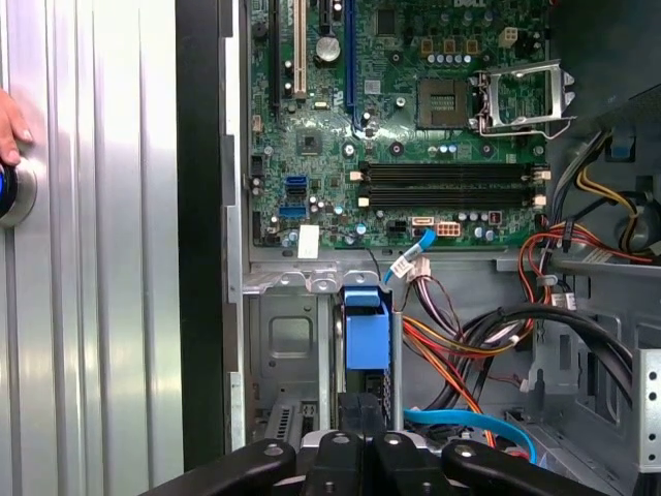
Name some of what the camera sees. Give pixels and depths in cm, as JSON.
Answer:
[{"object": "grey drive cage", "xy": [289, 341], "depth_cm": 35.6}]

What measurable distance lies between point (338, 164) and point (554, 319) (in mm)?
198

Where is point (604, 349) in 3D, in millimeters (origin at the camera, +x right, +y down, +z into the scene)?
(169, 60, 250)

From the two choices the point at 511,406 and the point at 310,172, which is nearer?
the point at 310,172

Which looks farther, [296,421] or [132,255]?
[132,255]

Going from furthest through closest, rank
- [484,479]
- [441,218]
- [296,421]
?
1. [441,218]
2. [296,421]
3. [484,479]

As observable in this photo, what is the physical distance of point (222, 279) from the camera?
0.182 meters

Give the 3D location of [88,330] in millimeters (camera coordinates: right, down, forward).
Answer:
(-212, 67, 354)

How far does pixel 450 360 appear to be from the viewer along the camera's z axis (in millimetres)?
302

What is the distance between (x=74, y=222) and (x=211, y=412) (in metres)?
0.258

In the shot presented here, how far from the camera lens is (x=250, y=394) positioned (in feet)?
1.078

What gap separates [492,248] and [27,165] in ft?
1.329

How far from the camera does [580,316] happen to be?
0.870 feet

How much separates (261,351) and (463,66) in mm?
295

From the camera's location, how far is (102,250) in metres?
0.353

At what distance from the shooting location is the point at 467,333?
313 millimetres

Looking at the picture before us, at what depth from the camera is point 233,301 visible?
0.188m

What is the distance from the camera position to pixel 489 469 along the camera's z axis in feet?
0.331
